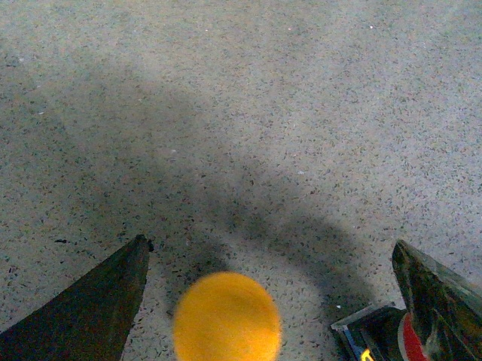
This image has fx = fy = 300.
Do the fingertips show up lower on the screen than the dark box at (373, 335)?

no

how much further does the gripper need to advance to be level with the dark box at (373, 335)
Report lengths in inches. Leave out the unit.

0.3

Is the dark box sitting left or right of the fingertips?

right

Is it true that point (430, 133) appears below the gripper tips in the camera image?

no

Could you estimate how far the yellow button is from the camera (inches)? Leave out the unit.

4.0

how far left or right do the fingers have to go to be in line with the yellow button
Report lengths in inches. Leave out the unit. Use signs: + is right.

-0.5

